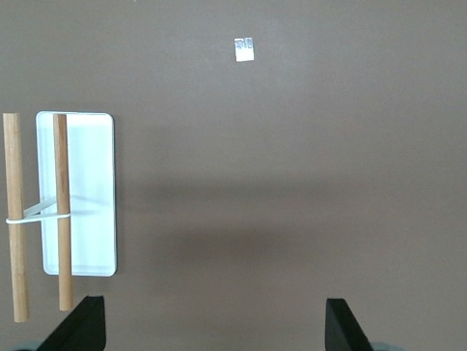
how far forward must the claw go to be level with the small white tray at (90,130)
~36.8 cm.
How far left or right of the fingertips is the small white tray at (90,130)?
Left 20.1 cm.
